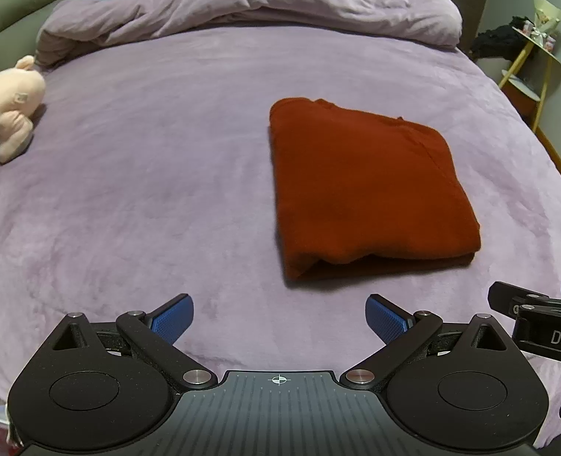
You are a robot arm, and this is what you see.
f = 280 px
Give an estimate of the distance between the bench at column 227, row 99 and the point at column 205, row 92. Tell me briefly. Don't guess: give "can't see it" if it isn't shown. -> can't see it
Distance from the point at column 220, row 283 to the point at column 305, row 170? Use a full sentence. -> distance from the point at column 305, row 170 to the point at column 220, row 283 is roughly 5.4 inches
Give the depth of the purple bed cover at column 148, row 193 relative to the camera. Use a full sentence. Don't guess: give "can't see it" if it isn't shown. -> The depth of the purple bed cover at column 148, row 193 is 12.6 inches.
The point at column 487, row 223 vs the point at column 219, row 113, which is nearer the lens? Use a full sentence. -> Between the point at column 487, row 223 and the point at column 219, row 113, the lens is nearest to the point at column 487, row 223.
